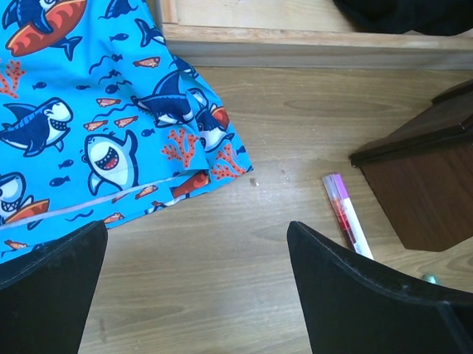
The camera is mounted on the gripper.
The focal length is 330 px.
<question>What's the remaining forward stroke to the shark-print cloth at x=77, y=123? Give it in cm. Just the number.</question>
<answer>17.4</answer>
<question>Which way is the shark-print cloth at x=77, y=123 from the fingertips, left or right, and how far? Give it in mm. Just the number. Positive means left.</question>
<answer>125</answer>
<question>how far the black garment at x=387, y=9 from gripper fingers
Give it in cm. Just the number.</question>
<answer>37.0</answer>
